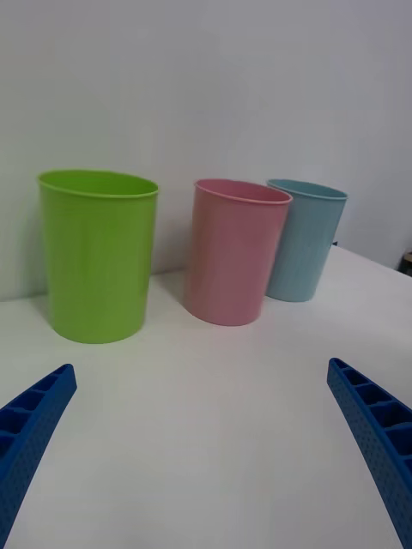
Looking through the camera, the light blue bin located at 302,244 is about 64 cm away.
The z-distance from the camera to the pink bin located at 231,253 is 53 cm.
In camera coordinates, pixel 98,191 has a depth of 54 cm.
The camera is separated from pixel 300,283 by 68 cm.
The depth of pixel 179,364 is 48 cm.
